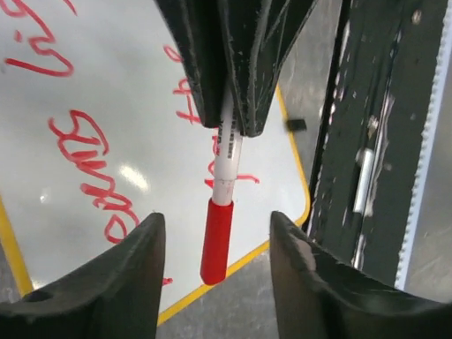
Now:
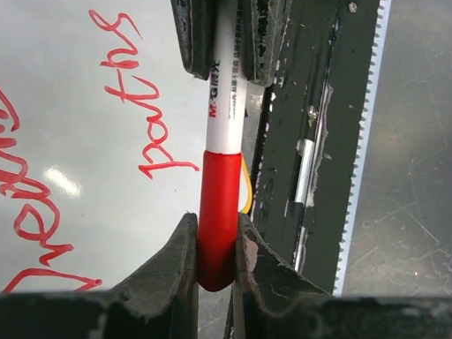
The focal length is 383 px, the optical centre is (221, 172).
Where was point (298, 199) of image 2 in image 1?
[357, 209]
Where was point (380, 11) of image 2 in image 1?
[446, 19]
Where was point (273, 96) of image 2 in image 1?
[332, 109]
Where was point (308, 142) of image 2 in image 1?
[368, 153]
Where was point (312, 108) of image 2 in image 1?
[373, 119]
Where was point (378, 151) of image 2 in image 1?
[442, 161]
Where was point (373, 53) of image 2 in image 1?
[438, 62]
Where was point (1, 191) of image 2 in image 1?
[95, 204]
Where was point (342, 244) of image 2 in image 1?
[401, 255]
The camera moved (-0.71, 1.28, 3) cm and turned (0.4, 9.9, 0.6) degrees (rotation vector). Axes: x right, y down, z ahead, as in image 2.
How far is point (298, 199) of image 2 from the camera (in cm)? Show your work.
Same point in image 1: (357, 209)
Lens distortion: small
Without the rotation = (357, 209) rotated by (-0.4, -9.9, -0.6) degrees = (287, 209)
Disparity in x = 287 - 298 = -11 px
Pixels from centre = 287 - 221 = 66 px
Depth = (focal length * move right - pixels from centre * move ahead) / disparity = (383 * (-0.71) - 66 * 3) / (-11) = (-271.93 - 198) / (-11) = -469.93 / (-11) = 42.7 cm
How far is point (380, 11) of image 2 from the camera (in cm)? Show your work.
Same point in image 1: (446, 19)
Lens distortion: small
Without the rotation = (446, 19) rotated by (-0.4, -9.9, -0.6) degrees = (363, 32)
Disparity in y = 32 - 11 = 21 px
Pixels from centre = 32 - 172 = -140 px
Depth = (focal length * move down - pixels from centre * move ahead) / disparity = (383 * 1.28 - (-140) * 3) / 21 = (490.24 - (-420)) / 21 = 910.24 / 21 = 43.3 cm
